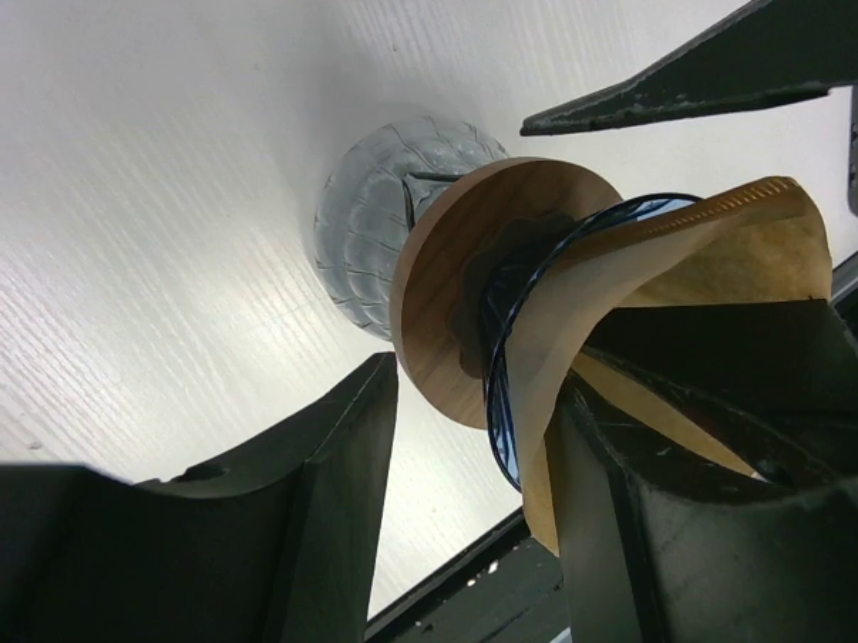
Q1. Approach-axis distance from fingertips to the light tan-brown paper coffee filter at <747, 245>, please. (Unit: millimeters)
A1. 30 mm.

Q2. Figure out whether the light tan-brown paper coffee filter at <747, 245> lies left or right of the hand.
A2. Right.

